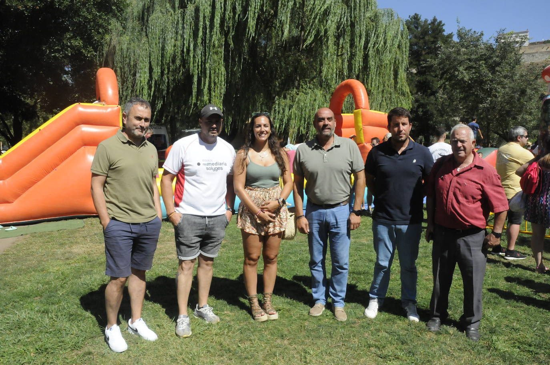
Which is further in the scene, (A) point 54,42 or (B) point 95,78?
(B) point 95,78

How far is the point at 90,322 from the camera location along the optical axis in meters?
3.65

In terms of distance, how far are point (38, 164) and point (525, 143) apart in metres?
8.09

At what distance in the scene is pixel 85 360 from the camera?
3.06m

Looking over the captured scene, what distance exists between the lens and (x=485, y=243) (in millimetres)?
3354

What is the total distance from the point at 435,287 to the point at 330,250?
0.95 m

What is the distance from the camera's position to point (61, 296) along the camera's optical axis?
4227 mm

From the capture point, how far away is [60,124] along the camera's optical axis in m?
7.75

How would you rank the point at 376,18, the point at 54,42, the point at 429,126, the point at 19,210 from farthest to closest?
the point at 429,126
the point at 54,42
the point at 376,18
the point at 19,210

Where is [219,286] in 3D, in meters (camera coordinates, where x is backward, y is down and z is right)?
(-4.60, 1.16, -0.61)

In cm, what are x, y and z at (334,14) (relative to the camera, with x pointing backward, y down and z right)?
(-1227, -497, 177)

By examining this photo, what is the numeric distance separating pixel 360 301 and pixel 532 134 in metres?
25.0

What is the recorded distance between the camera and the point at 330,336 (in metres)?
3.45

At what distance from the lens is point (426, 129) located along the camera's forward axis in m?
37.0

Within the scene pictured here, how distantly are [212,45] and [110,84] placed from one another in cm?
464

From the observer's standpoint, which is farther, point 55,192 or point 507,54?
point 507,54

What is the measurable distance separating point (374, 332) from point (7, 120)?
1575 inches

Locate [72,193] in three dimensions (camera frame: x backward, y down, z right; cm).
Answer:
(-793, 21, -387)

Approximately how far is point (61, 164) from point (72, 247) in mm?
2299

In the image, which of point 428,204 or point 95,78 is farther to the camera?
point 95,78

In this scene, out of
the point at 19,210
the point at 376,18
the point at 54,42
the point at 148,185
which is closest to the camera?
the point at 148,185

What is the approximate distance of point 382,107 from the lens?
13477 millimetres

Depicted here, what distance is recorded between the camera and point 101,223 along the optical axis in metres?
3.15
